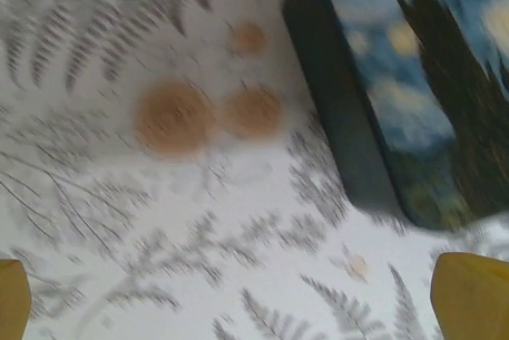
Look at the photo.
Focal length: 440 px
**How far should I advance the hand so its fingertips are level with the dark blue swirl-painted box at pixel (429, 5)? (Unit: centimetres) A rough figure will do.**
About 8 centimetres.

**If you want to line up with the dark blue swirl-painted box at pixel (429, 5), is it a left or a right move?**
Right.

